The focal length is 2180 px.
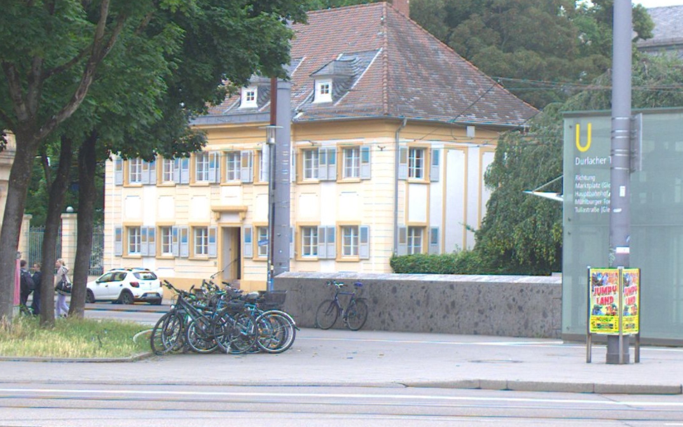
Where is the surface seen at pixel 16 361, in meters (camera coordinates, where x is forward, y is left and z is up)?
(27.97, 4.20, -1.90)

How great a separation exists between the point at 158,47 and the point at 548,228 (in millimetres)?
46655

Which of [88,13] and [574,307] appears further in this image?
[574,307]

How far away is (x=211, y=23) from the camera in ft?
137

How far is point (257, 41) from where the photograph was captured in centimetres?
4232

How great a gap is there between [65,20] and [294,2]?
41.7 ft

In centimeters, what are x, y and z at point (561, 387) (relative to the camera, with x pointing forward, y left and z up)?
(2534, -254, -200)

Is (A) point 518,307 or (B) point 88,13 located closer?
(B) point 88,13

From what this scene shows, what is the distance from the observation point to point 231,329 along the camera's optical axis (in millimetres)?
32859

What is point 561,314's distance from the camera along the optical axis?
1741 inches

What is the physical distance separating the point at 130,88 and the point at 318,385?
33.4 feet

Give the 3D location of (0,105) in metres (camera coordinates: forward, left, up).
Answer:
(36.77, 5.77, 1.81)

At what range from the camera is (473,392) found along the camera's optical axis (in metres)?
24.2

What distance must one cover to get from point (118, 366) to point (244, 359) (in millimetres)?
3036

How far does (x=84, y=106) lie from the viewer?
119 feet

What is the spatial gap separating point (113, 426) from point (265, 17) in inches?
1094

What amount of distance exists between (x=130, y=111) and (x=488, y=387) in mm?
14125

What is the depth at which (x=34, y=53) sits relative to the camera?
31.5 meters

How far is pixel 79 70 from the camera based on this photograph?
33.3 meters

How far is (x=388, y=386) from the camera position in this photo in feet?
82.0
